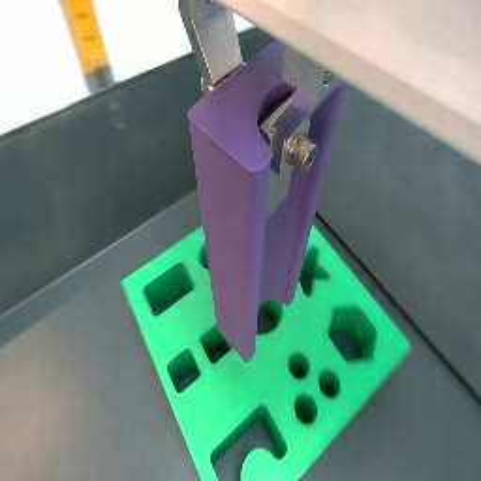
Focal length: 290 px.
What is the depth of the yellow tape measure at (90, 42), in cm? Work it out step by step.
Physical size: about 3.1 cm
Edges: (76, 47), (101, 39)
Size in the image = sqrt((101 - 76)^2 + (47 - 39)^2) = 26 px
Depth = focal length * physical size / size in the image = 290 * 3.1 / 26 = 34.6 cm
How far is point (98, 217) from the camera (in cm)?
39.9
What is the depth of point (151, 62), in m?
0.383
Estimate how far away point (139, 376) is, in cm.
33.8
